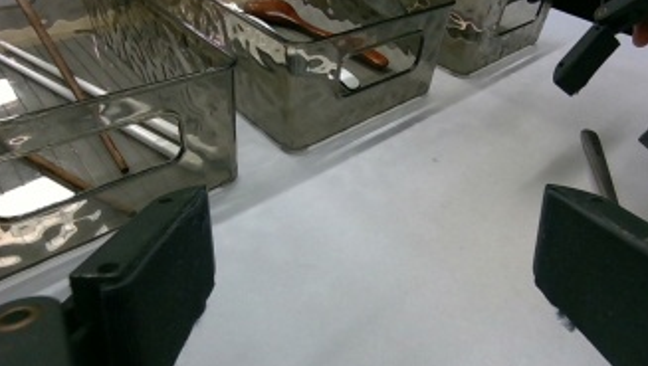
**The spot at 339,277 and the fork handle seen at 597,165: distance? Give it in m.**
0.212 meters

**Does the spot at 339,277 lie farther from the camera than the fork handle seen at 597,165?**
nope

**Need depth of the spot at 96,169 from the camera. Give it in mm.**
256 millimeters

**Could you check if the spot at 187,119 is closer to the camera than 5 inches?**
nope

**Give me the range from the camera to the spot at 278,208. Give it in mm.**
246 millimeters

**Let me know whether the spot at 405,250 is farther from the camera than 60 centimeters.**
nope

